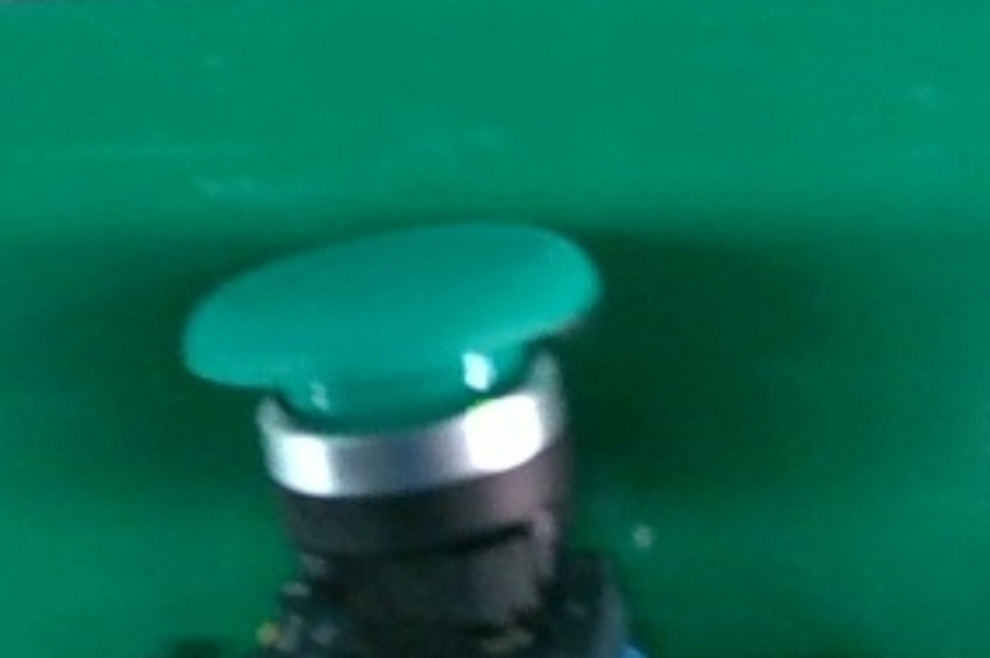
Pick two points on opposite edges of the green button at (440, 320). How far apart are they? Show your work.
Physical size ≈ 3.9 cm
Edges: (192, 370), (597, 289)
Size in pixels = √((597 - 192)² + (370 - 289)²) = 413 px
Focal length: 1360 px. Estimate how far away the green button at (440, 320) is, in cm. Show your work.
Depth = focal length · physical size / size in pixels = 1360 · 3.9 / 413 = 12.8 cm
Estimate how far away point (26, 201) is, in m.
0.147
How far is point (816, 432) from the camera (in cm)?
14.3
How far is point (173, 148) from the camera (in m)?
0.145
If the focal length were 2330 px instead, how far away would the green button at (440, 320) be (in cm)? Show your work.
Depth = focal length · physical size / size in pixels = 2330 · 3.9 / 413 = 22.0 cm
